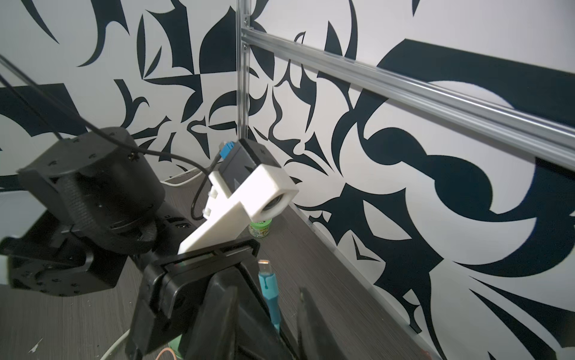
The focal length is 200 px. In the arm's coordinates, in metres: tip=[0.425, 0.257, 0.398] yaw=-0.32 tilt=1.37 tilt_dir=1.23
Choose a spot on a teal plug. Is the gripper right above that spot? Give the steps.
Teal plug: pixel (267, 282)
Going straight down, the gripper lands at: (270, 331)
Error right in the picture ~ -0.005 m
Error up in the picture ~ 0.014 m
Picture right, in the arm's axes = (cos(yaw), sin(yaw)) = (cos(-0.32), sin(-0.32)) = (0.949, -0.315)
Picture up, in the arm's axes = (-sin(yaw), cos(yaw)) = (0.315, 0.949)
Move = error right * picture right + error up * picture up = -0.005 * (0.949, -0.315) + 0.014 * (0.315, 0.949) = (0.000, 0.015) m
New position = tip + move = (0.425, 0.257) + (0.000, 0.015) = (0.425, 0.272) m
Length of the move = sqrt(0.000**2 + 0.015**2) = 0.015 m
Lined up (within 0.02 m)? 0.015 < 0.02, so yes
